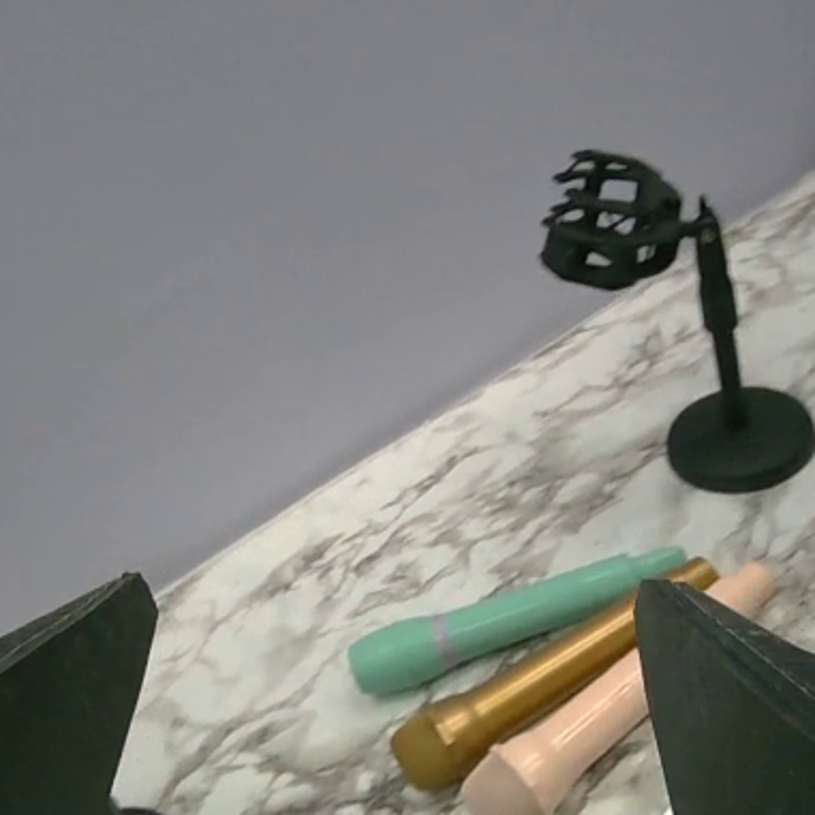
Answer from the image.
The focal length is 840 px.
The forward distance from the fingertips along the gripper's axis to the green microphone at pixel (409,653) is 8 inches.
